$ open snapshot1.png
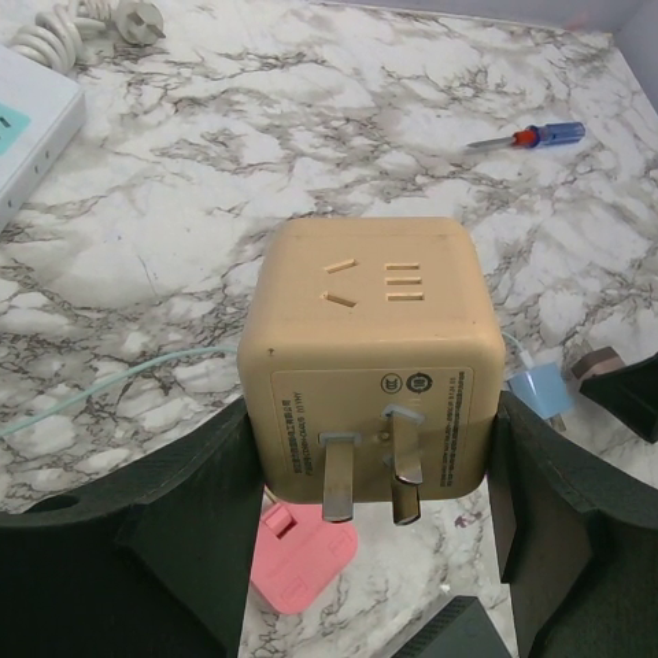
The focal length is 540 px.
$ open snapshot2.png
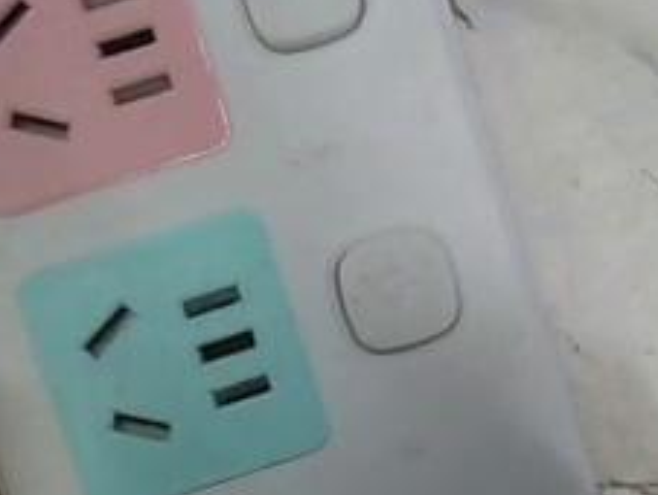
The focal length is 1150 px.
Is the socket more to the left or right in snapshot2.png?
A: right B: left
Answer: B: left
